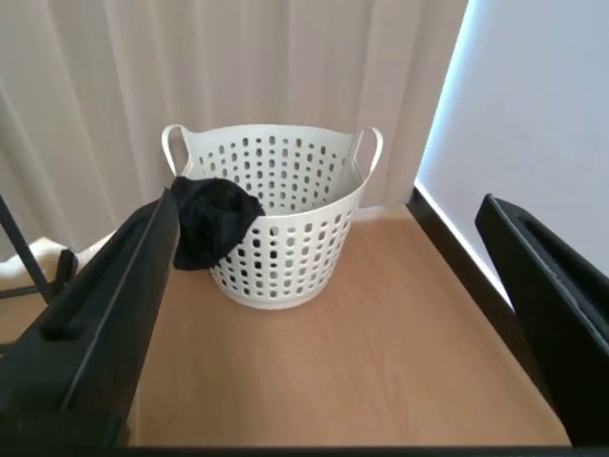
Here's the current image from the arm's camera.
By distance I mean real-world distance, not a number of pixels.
As the crow flies, pixel 159,156 to pixel 301,130 is 0.360 m.
Measured point to point, pixel 62,172 and pixel 348,88 are 0.709 m apart.
Pixel 348,88 is at a depth of 1.013 m.
The range from the camera to pixel 335,83 is 1.005 m.
Judging by eye, pixel 335,151 is 1.043 m from the camera.
